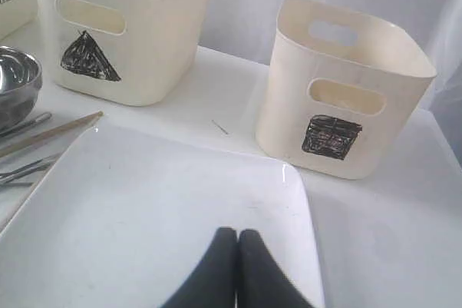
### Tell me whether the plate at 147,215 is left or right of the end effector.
left

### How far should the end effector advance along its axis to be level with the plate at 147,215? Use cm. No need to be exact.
15 centimeters

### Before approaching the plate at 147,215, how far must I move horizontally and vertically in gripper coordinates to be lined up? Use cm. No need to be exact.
left 7 centimeters, down 7 centimeters

